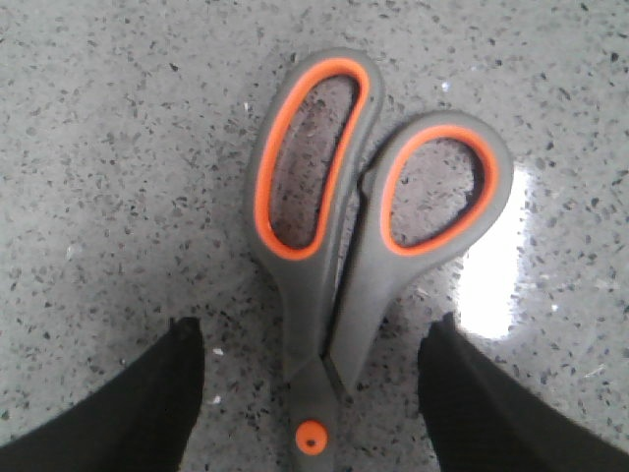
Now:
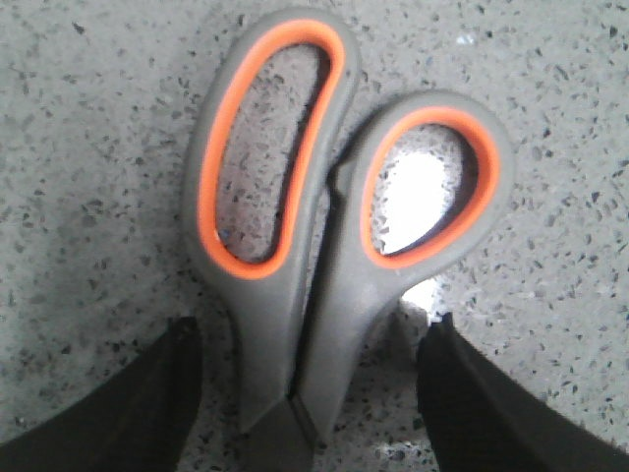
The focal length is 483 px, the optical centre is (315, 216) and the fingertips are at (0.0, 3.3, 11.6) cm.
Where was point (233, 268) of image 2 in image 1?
[280, 252]
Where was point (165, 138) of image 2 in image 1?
[234, 149]
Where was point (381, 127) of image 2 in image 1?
[399, 141]
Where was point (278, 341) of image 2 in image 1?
[312, 311]
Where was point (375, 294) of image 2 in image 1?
[392, 277]
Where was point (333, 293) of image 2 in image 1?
[357, 275]
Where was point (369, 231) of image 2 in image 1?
[389, 226]
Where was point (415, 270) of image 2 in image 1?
[425, 259]
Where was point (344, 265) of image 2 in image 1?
[366, 252]
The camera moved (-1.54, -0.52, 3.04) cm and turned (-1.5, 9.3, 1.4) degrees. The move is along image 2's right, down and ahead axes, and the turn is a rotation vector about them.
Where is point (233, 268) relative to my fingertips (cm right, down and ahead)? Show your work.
In image 1: (280, 252)
Lens distortion: small
Without the rotation = (280, 252) rotated by (1.5, -9.3, -1.4) degrees = (200, 242)
Parallax in x = 200 − 233 = -33 px
Pixels from centre = 200 − 315 = -115 px
Depth = (focal length × move right − pixels from centre × move ahead) ÷ parallax = (483 × (-1.54) − (-115) × 3.04) ÷ (-33) = (-743.82 − (-349.6)) ÷ (-33) = -394.22 ÷ (-33) = 11.9 cm
Right of the camera = (x − centre x) × depth ÷ focal length = (233 − 315) × 11.9 ÷ 483 = -2.0 cm
Down from the camera = (y − centre y) × depth ÷ focal length = (268 − 216) × 11.9 ÷ 483 = 1.3 cm
Offset = (right, down, depth) − fingertips = (-2.0, 1.3, 11.9) − (0.0, 3.3, 11.6) = (-2.0, -2.0, 0.3) cm
Between the fingers? maybe
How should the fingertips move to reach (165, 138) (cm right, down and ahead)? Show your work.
In image 1: (234, 149)
Lens distortion: small
Without the rotation = (234, 149) rotated by (1.5, -9.3, -1.4) degrees = (148, 136)
Parallax in x = 148 − 165 = -17 px
Pixels from centre = 148 − 315 = -167 px
Depth = (focal length × move right − pixels from centre × move ahead) ÷ parallax = (483 × (-1.54) − (-167) × 3.04) ÷ (-17) = (-743.82 − (-507.68)) ÷ (-17) = -236.14 ÷ (-17) = 13.9 cm
Right of the camera = (x − centre x) × depth ÷ focal length = (165 − 315) × 13.9 ÷ 483 = -4.3 cm
Down from the camera = (y − centre y) × depth ÷ focal length = (138 − 216) × 13.9 ÷ 483 = -2.2 cm
Offset = (right, down, depth) − fingertips = (-4.3, -2.2, 13.9) − (0.0, 3.3, 11.6) = (-4.3, -5.5, 2.3) cm
Between the fingers? no
